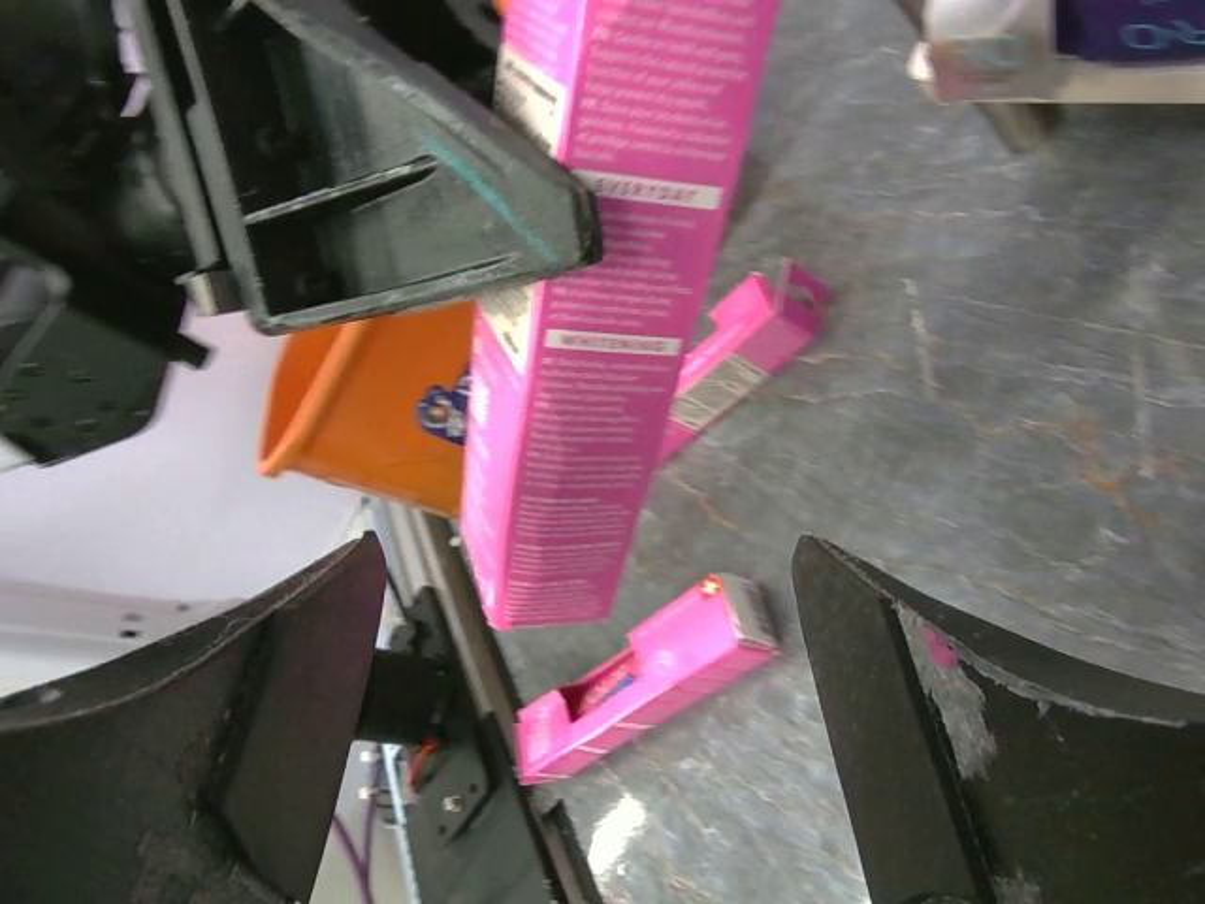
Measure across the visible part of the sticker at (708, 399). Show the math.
True size ≈ 5.3 cm
Edges: (679, 423), (752, 364)
Size in pixels = √((752 − 679)² + (423 − 364)²) = 94 px
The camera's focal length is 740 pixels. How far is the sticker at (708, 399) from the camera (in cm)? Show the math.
Distance from the camera = focal length × true size / size in pixels = 740 × 5.3 / 94 = 41.7 cm
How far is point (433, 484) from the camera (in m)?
0.511
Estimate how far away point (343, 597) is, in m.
0.124
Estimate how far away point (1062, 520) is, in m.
0.266
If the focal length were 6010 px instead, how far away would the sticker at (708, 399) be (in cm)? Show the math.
Distance from the camera = focal length × true size / size in pixels = 6010 × 5.3 / 94 = 338.9 cm
